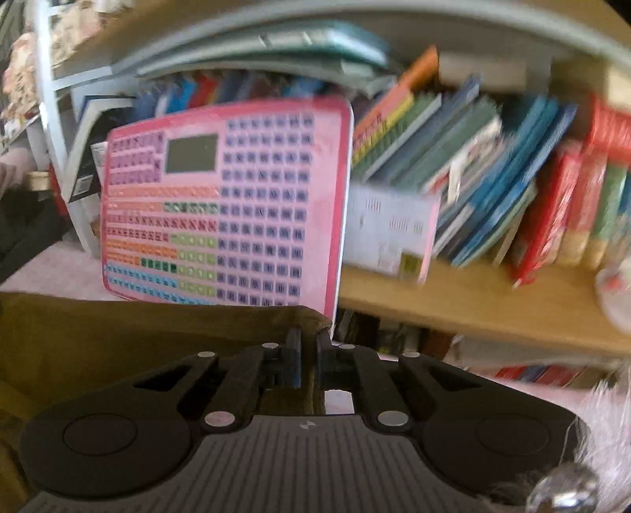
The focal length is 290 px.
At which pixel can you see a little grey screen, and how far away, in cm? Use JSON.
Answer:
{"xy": [192, 154], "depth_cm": 26.2}

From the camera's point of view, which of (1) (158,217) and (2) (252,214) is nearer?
(2) (252,214)

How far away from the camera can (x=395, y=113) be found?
0.731ft

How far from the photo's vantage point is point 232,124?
24.5 centimetres

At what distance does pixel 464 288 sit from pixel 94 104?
0.49 meters

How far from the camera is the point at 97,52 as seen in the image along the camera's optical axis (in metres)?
0.23

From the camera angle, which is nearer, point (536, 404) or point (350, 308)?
point (536, 404)

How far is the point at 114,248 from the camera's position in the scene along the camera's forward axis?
0.32m

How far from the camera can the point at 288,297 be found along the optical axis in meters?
0.25

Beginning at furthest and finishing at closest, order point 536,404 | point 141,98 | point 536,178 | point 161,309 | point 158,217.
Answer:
point 141,98 → point 158,217 → point 536,178 → point 161,309 → point 536,404

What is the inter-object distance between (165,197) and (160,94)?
156mm

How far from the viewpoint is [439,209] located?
234 mm

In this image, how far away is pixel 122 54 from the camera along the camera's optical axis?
0.973 feet

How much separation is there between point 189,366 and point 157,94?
37.6 centimetres

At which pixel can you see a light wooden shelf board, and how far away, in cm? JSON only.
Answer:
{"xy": [465, 299], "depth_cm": 23.8}

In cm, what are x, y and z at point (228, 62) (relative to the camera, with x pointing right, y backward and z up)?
(-6.4, -19.8, 16.7)

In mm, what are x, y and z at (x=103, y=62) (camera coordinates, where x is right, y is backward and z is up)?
(-322, -304, 321)

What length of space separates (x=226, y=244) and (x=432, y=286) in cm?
19.3

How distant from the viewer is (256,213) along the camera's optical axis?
250 millimetres
